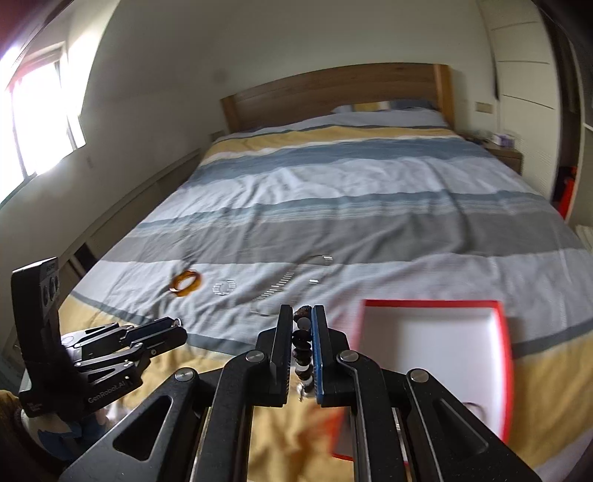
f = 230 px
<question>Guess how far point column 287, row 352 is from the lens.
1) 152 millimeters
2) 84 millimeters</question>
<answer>2) 84 millimeters</answer>
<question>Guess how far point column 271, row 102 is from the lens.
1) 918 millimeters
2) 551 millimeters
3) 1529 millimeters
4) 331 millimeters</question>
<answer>3) 1529 millimeters</answer>
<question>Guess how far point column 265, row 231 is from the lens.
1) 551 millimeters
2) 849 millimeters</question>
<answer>1) 551 millimeters</answer>
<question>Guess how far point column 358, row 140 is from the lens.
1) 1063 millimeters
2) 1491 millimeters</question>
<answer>1) 1063 millimeters</answer>
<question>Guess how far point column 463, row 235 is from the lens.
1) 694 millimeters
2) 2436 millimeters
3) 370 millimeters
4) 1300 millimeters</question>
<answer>3) 370 millimeters</answer>
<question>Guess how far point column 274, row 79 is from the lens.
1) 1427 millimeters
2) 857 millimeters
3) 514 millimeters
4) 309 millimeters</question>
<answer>1) 1427 millimeters</answer>
